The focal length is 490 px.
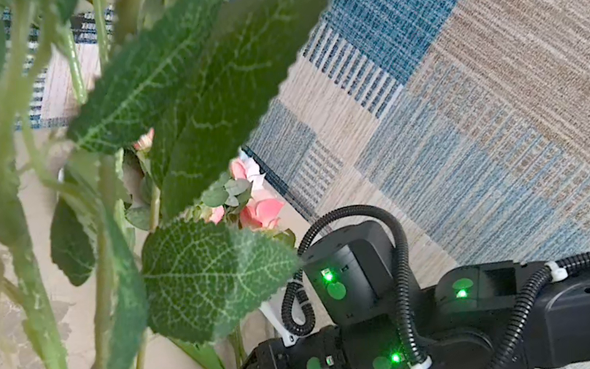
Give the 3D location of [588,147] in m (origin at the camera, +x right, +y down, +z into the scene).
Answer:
(0.361, -0.036, 0.662)

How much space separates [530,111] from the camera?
69.3 cm

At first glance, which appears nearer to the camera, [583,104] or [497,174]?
[583,104]

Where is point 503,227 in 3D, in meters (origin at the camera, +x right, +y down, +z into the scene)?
(0.293, 0.064, 0.732)

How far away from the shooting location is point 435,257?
795mm

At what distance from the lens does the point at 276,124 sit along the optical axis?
93.2cm

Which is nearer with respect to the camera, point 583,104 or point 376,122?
point 583,104

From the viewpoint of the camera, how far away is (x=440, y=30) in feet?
2.446

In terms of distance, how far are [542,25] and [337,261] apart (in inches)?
18.12

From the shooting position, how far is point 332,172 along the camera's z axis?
2.885ft

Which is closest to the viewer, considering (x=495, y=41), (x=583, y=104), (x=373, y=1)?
(x=583, y=104)

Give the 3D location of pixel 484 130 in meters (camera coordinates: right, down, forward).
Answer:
(0.259, -0.063, 0.729)

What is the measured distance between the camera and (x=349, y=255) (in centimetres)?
38.4

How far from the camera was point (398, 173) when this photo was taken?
2.654 ft

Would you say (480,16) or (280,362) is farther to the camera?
(480,16)

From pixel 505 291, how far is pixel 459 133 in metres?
0.406

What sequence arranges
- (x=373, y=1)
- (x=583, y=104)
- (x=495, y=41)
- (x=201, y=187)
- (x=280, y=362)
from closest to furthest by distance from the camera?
(x=201, y=187) → (x=280, y=362) → (x=583, y=104) → (x=495, y=41) → (x=373, y=1)

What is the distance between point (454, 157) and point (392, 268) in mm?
409

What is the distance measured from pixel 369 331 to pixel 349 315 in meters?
0.022

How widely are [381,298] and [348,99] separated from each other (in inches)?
19.63

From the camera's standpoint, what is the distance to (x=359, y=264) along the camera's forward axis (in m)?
0.386

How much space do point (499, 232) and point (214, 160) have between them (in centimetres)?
71.1

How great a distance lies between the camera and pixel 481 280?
0.385m
